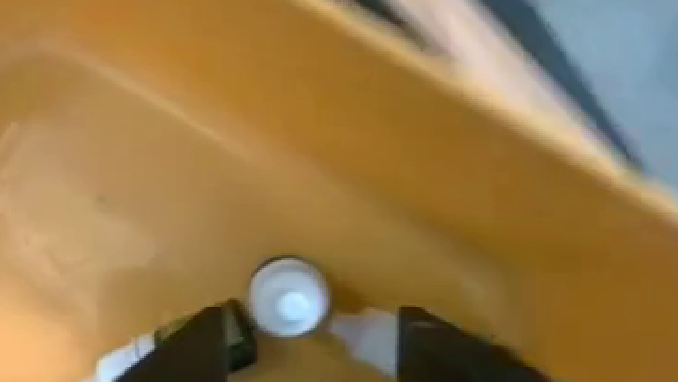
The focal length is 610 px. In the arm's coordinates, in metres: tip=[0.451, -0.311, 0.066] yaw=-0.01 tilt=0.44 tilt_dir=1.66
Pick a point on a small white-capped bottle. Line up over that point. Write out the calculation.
Small white-capped bottle: pixel (291, 291)
Spot straight below the gripper: (314, 319)
Error right in the picture ~ -0.005 m
Error up in the picture ~ 0.007 m
Picture right, in the arm's axes = (cos(yaw), sin(yaw)) = (cos(-0.01), sin(-0.01)) = (1.000, -0.010)
Picture up, in the arm's axes = (-sin(yaw), cos(yaw)) = (0.010, 1.000)
Move = error right * picture right + error up * picture up = -0.005 * (1.000, -0.010) + 0.007 * (0.010, 1.000) = (-0.005, 0.007) m
Target = tip + move = (0.451, -0.311) + (-0.005, 0.007) = (0.446, -0.304) m
Distance to move = sqrt((-0.005)**2 + 0.007**2) = 0.009 m
Lined up before moving (within 0.02 m)? 0.009 < 0.02, so yes
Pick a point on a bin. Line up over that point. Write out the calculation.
Bin: pixel (60, 113)
Spot straight below the gripper: (314, 319)
Error right in the picture ~ -0.070 m
Error up in the picture ~ 0.055 m
Picture right, in the arm's axes = (cos(yaw), sin(yaw)) = (cos(-0.01), sin(-0.01)) = (1.000, -0.010)
Picture up, in the arm's axes = (-sin(yaw), cos(yaw)) = (0.010, 1.000)
Move = error right * picture right + error up * picture up = -0.070 * (1.000, -0.010) + 0.055 * (0.010, 1.000) = (-0.069, 0.056) m
Target = tip + move = (0.451, -0.311) + (-0.069, 0.056) = (0.382, -0.255) m
Distance to move = sqrt((-0.069)**2 + 0.056**2) = 0.089 m
Lined up before moving (within 0.02 m)? 0.089 >= 0.02, so no
